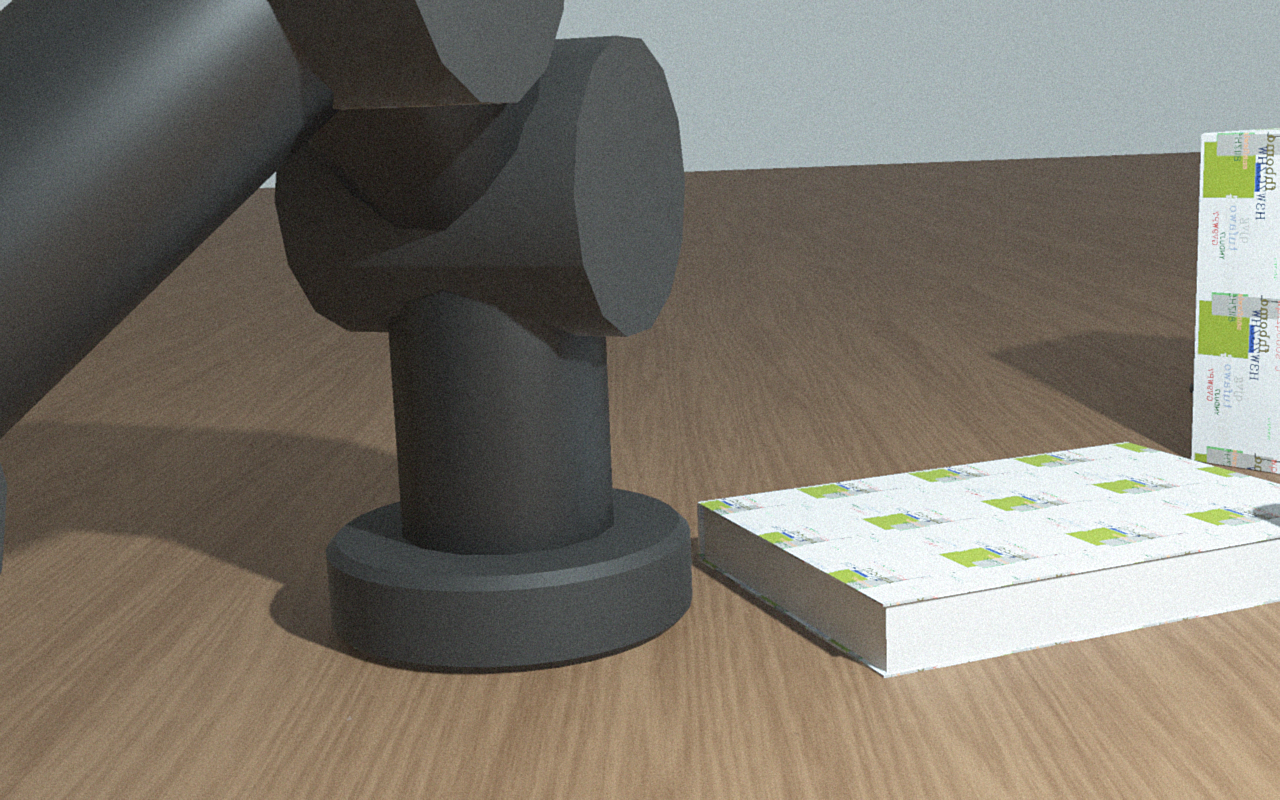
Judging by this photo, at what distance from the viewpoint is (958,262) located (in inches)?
71.08

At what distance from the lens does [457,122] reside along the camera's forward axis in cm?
46.8

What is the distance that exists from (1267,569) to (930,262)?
128.7cm

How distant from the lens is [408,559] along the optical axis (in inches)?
21.04

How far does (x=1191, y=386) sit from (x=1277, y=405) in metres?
0.22

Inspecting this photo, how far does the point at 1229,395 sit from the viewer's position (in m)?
0.76

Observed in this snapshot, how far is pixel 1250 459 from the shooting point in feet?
2.47

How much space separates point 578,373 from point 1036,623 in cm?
18.3

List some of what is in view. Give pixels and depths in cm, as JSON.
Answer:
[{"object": "book", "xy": [1001, 553], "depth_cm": 54.5}]

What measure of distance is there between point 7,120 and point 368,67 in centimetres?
9.3

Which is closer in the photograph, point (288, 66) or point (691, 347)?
point (288, 66)

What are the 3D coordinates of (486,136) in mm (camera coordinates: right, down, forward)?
(-49, -84, 479)

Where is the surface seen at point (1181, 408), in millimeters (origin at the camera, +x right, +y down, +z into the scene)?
(330, 5, 912)

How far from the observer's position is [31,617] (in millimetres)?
598

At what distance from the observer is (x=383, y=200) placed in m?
0.49

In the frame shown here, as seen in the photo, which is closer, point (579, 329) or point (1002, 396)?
point (579, 329)

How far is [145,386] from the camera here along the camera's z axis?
1.14 m

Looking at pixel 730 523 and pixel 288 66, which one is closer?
pixel 288 66
